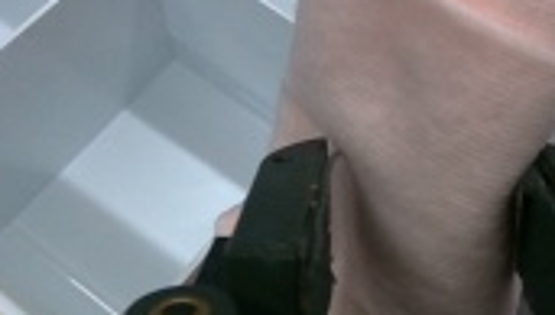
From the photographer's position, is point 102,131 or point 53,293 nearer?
point 53,293

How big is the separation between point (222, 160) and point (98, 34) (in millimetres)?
48

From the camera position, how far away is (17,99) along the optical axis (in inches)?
6.73

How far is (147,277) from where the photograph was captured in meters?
0.189

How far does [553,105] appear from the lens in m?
0.083

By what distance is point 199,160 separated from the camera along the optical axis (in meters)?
0.203

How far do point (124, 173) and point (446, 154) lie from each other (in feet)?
0.433

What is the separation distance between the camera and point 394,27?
85 mm

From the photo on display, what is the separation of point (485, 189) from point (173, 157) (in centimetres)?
13.0

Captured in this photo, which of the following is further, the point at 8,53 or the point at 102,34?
the point at 102,34

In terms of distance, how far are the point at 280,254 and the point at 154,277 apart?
125 mm

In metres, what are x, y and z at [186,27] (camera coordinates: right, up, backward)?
(-0.024, 0.035, -0.195)

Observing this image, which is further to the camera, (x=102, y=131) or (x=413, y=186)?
(x=102, y=131)

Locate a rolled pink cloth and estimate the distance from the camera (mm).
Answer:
(459, 43), 81 mm

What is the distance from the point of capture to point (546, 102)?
3.24 inches

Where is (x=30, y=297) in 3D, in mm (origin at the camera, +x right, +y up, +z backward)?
(-61, -35, -186)

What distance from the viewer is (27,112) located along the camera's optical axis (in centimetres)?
17.6

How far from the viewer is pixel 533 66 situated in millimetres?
80
